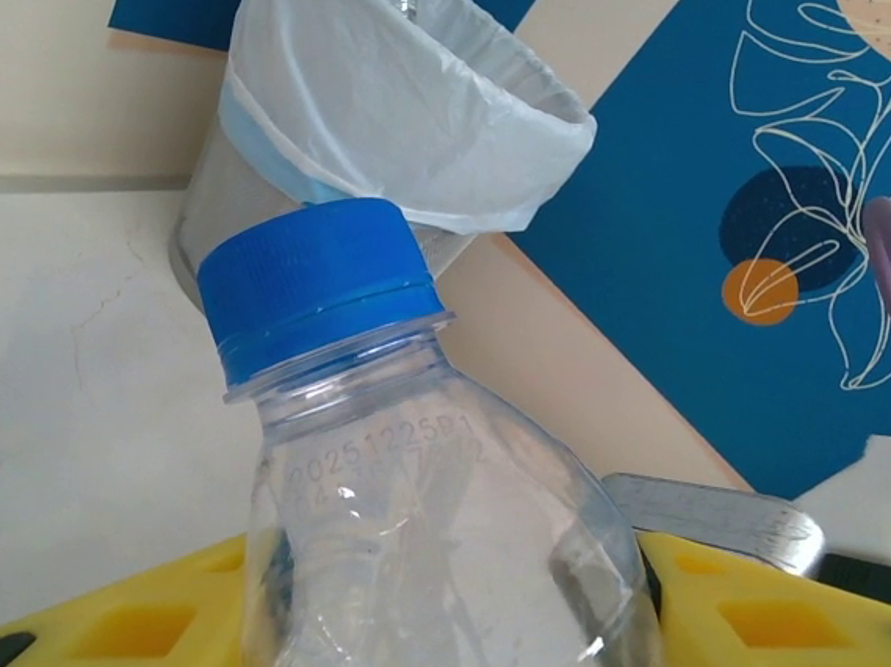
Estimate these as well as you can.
**Imagine sliding the blue cap at (321, 274) to where the bottle at (443, 564) is: how far left/right, up/down and forward/back does it go, by the camera's axes? (Unit: cm) Count left and up and forward as positive. Answer in JSON.**
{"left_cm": -1.4, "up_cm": -3.0, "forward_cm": -1.1}

**Quick check: is the blue cap at (321, 274) less than 3.5 centimetres wide? Answer in JSON.**
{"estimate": true}

